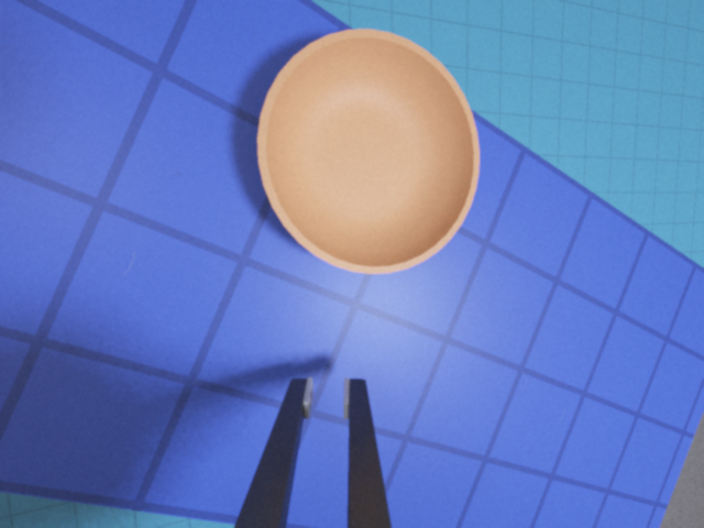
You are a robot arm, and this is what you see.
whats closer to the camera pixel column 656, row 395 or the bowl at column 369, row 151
The bowl at column 369, row 151, it seems.
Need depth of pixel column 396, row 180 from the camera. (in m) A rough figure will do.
Its depth is about 0.16 metres.
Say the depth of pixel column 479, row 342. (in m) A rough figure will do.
Roughly 0.19 metres from the viewpoint.
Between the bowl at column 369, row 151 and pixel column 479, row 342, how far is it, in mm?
Close to 116 millimetres.
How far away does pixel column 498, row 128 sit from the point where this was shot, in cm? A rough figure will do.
About 18 centimetres from the camera.
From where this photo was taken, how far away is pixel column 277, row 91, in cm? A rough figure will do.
Roughly 12 centimetres from the viewpoint.
